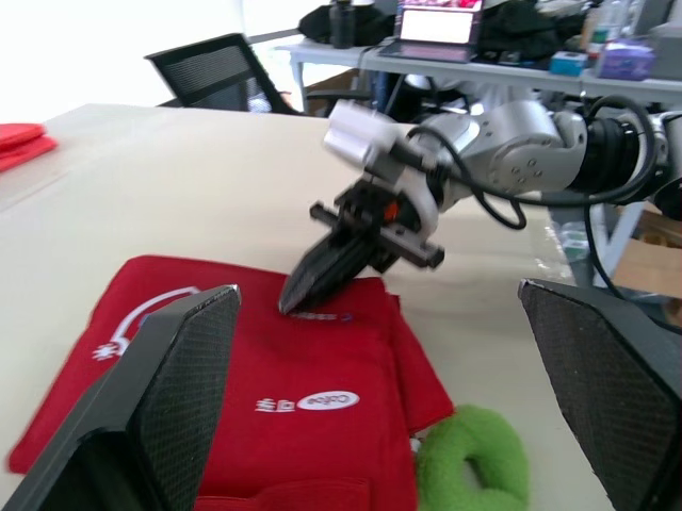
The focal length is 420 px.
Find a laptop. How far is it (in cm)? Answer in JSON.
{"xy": [434, 29], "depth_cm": 139.4}
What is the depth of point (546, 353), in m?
0.093
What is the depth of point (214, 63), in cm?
107.8
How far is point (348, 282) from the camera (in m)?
0.281
